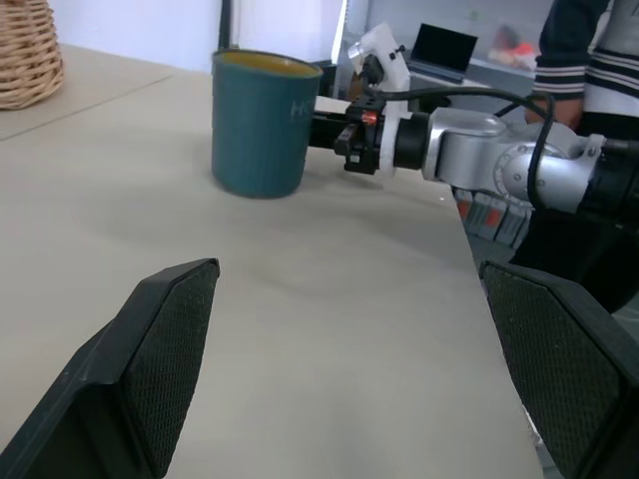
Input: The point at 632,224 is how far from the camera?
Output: 0.275 meters
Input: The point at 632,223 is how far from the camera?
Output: 0.274 meters
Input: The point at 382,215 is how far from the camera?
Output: 0.343 meters
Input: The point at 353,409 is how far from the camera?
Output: 0.175 meters
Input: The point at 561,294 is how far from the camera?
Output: 0.075 meters
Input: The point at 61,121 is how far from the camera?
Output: 0.378 meters
